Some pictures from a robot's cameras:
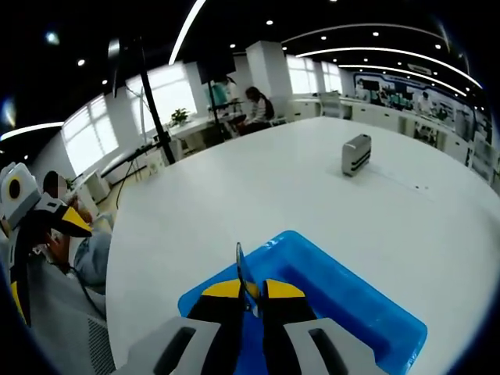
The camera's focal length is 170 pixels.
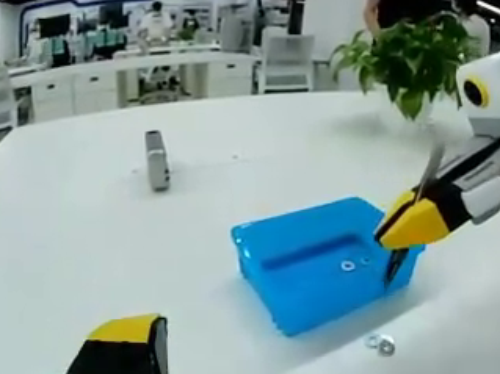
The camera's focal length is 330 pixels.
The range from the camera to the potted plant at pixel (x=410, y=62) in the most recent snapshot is 0.61 meters.
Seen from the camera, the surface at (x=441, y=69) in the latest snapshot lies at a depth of 0.62 meters.
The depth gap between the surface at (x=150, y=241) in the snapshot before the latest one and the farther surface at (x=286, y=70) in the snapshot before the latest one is 2.85 meters.
